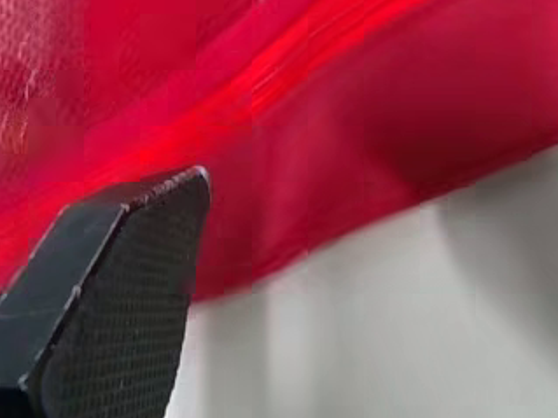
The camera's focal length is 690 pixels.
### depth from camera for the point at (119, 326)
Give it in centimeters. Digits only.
7.4

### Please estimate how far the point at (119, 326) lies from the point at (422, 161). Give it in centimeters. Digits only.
6.5

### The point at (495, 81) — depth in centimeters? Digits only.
10.6

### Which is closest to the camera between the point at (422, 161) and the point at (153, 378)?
point at (153, 378)

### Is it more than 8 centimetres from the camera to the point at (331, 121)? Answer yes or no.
Yes

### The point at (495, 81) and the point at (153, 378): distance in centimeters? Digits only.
6.8

